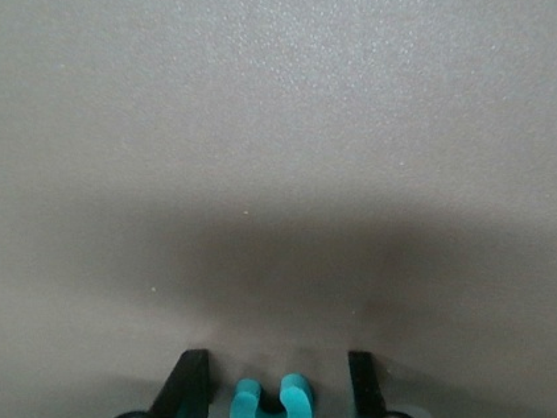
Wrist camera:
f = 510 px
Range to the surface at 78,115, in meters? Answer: The depth is 0.148 m.
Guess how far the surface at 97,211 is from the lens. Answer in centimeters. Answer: 15.2 cm.
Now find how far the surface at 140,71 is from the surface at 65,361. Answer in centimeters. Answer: About 9.0 cm apart.
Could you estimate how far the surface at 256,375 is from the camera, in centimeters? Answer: Around 15.6 cm.
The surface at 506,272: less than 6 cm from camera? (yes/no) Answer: no
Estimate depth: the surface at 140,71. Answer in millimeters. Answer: The camera is 145 mm from the surface at 140,71.
